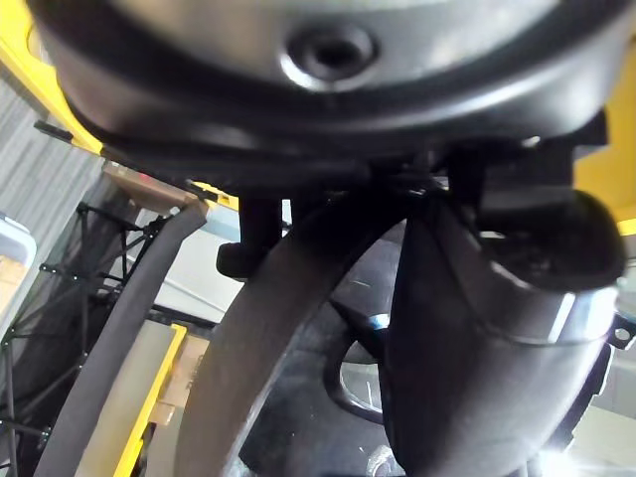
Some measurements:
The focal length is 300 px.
- How far does the spot at (x=404, y=246) lie from the point of view of this shot?
1: 1.6 centimetres
2: 7.4 centimetres
3: 3.4 centimetres
4: 16.3 centimetres
- 2: 7.4 centimetres
- I want to know how far the spot at (x=338, y=251) is from the spot at (x=404, y=246).
1: 3.8 centimetres
2: 1.8 centimetres
- 2: 1.8 centimetres
- Along the viewing direction, how far away is the spot at (x=406, y=329)?
1: 29.8 centimetres
2: 7.3 centimetres
3: 3.6 centimetres
4: 14.8 centimetres
- 2: 7.3 centimetres
- Estimate the distance between the camera and the spot at (x=231, y=74).
1: 4.3 centimetres
2: 2.2 centimetres
- 1: 4.3 centimetres
- depth from camera for the spot at (x=338, y=251)
1: 14.9 centimetres
2: 4.5 centimetres
3: 8.2 centimetres
- 3: 8.2 centimetres
